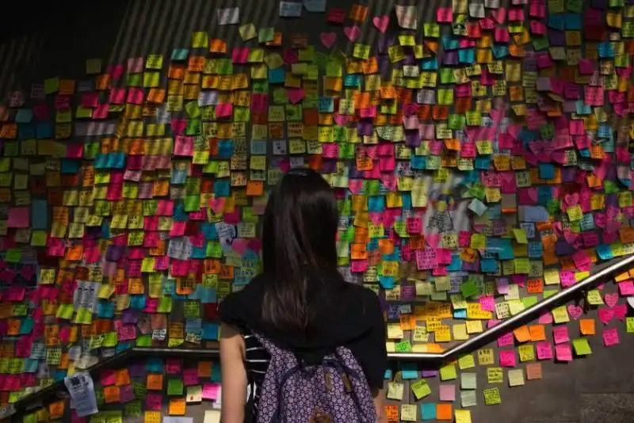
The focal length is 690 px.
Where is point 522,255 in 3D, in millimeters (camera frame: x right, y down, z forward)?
(1297, 277, 4332)

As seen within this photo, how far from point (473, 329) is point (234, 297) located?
2.65 m

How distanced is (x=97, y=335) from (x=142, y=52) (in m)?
1.82

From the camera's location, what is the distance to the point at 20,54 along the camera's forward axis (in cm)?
445

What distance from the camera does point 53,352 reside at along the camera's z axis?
438 cm

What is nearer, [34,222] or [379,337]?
[379,337]

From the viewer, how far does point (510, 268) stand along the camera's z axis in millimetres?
4320

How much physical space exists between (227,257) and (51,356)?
1.30m

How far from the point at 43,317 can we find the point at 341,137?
2.23 metres

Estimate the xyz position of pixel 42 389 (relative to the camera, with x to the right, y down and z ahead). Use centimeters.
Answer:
(-172, 111, 430)

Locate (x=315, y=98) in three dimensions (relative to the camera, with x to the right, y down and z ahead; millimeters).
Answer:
(-8, -713, 4336)

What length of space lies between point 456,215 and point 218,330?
1651 millimetres

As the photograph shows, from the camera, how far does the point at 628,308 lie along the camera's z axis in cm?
434

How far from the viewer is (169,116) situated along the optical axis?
438 cm

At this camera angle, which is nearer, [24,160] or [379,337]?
[379,337]

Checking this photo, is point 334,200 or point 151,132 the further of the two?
point 151,132

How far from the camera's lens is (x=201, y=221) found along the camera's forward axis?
4344 millimetres

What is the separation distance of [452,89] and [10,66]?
2.85 metres

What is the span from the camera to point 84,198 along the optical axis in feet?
14.5

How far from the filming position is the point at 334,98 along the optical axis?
4340 millimetres

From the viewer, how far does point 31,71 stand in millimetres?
4453
